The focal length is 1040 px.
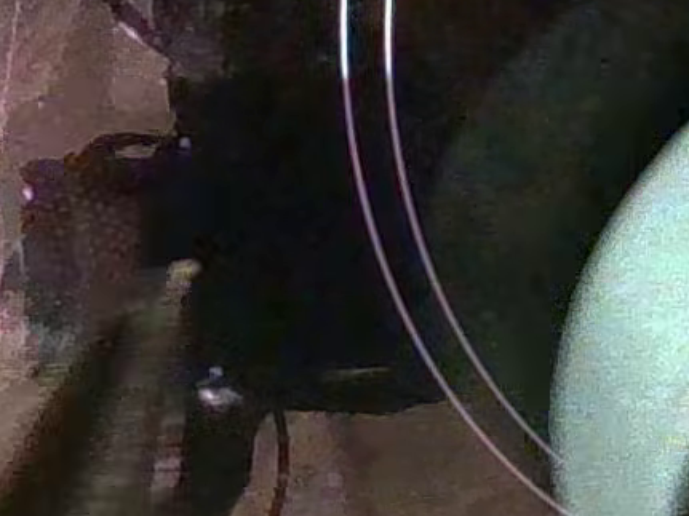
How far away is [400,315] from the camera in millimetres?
152

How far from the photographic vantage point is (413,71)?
14.4 cm

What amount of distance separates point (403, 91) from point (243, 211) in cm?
2.7

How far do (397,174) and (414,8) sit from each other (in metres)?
0.022

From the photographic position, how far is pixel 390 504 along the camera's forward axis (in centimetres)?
16.0

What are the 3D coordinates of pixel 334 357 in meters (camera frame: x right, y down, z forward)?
(-0.002, 0.015, 0.152)

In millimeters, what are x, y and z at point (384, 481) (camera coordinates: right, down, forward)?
(6, 35, 159)

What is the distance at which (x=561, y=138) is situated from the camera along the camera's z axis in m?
0.149

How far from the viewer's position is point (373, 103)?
5.66 inches

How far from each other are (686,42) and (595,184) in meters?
0.022

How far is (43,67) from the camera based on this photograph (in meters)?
0.137

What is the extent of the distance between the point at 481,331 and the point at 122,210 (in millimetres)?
55

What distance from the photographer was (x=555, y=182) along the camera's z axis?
150 millimetres

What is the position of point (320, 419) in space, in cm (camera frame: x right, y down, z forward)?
(-0.4, 2.4, 15.4)

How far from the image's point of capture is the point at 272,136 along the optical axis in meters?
0.143

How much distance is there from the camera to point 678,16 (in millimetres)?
147

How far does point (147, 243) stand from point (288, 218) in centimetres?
2.0
